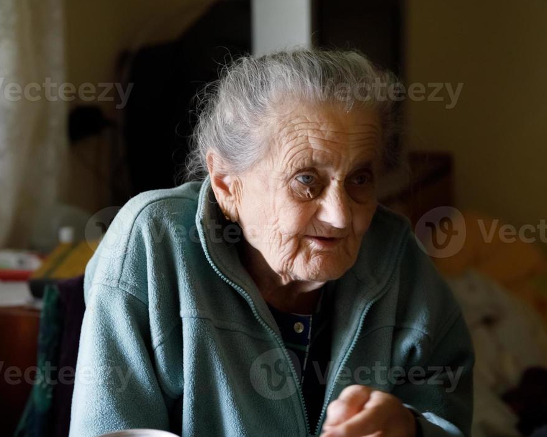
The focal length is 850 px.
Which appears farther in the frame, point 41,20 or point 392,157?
point 41,20

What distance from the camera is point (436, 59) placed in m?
3.67

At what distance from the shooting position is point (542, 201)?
12.0 feet

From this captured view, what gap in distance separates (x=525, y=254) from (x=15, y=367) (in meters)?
2.04

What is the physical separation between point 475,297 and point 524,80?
1.36 metres

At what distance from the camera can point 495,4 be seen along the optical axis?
11.7 ft

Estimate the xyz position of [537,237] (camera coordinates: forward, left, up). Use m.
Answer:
(3.63, -1.11, -0.08)

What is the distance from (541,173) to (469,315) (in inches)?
52.5

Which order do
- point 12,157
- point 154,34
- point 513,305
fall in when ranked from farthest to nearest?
point 154,34 > point 513,305 > point 12,157

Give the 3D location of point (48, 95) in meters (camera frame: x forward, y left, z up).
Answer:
(2.32, 0.61, 0.33)

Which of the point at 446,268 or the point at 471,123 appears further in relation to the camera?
the point at 471,123

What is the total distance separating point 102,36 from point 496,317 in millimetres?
1579

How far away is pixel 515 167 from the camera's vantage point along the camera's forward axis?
365cm

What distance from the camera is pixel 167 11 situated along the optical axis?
11.0 ft

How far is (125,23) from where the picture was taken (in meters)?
3.06

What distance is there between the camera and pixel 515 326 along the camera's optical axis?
2.53 metres

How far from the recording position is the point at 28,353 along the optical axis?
176 centimetres

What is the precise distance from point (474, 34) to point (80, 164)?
1774 mm

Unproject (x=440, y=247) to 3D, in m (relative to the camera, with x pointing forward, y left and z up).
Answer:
(3.04, -0.59, -0.10)

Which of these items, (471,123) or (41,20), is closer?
(41,20)

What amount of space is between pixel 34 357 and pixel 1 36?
32.6 inches

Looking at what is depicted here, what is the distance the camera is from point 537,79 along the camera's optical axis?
3579 mm

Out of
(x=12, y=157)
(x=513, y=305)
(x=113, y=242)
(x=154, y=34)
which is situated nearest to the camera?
(x=113, y=242)
